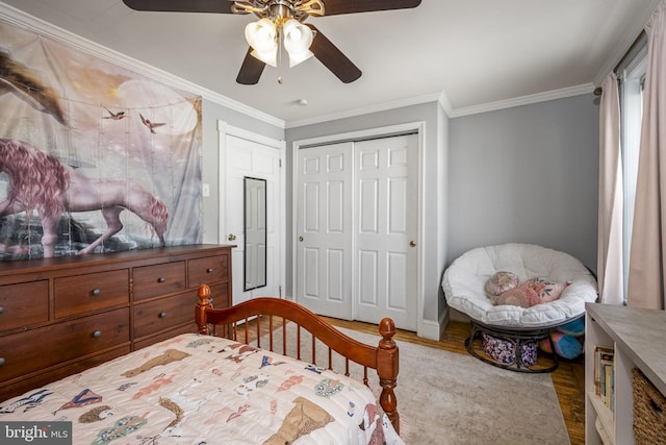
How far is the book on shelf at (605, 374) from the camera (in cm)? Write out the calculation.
Edge pixels: (607, 347), (607, 407)
True span ≈ 26.5 cm
Apparent span = 407 - 347 = 60 px
Focal length ≈ 300 px
Distance = focal length · true span / apparent span = 300 · 26.5 / 60 = 132.5 cm
